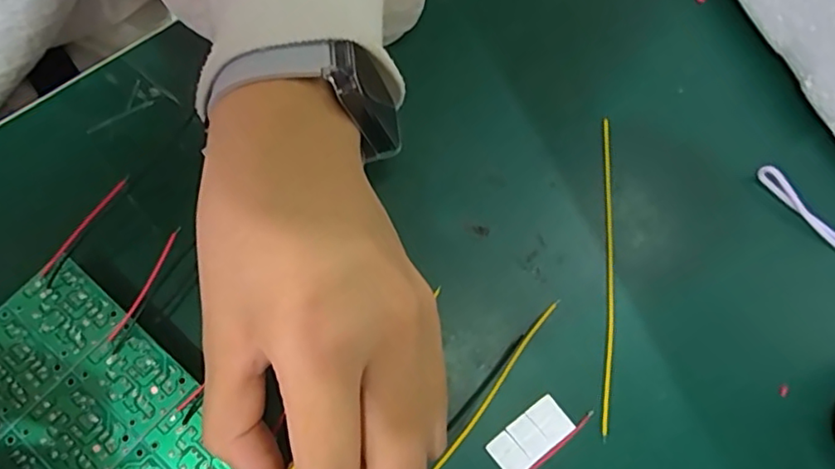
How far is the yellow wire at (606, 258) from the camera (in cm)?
22.8
